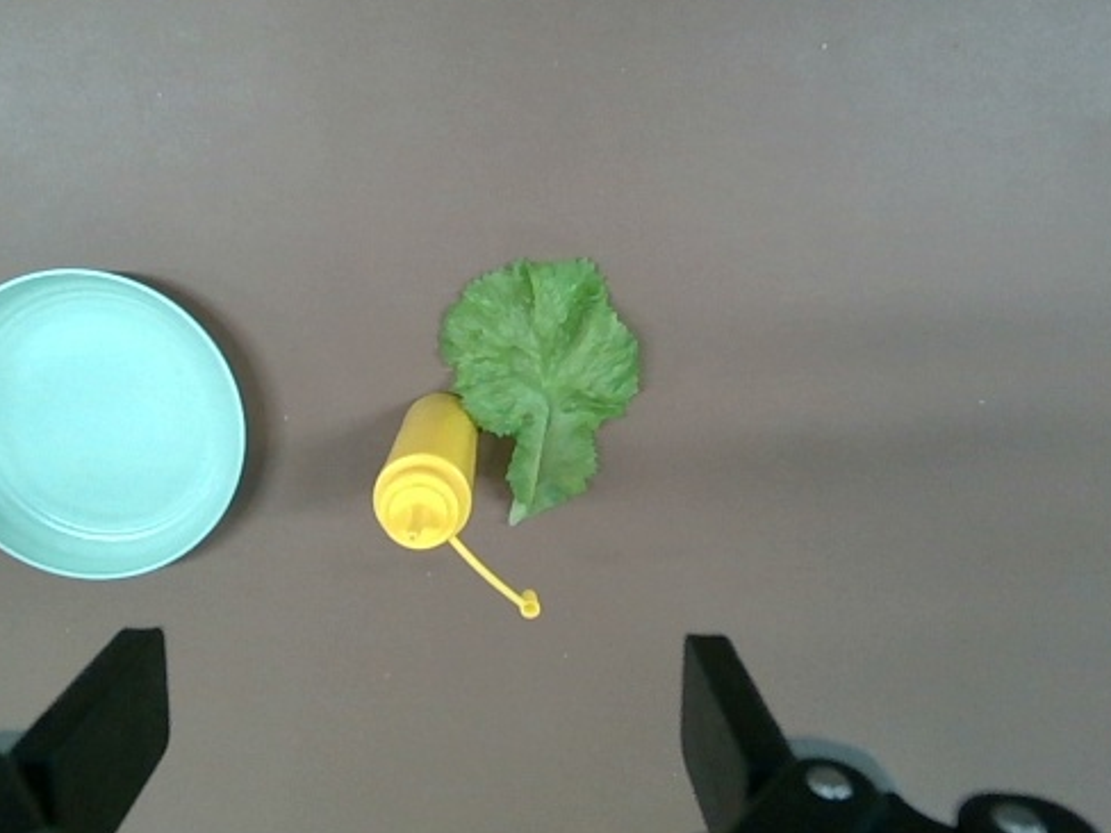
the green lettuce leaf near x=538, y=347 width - 10.8 cm
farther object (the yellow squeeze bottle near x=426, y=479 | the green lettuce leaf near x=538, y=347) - the green lettuce leaf
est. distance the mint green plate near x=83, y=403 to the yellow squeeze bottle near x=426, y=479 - 26.9 cm
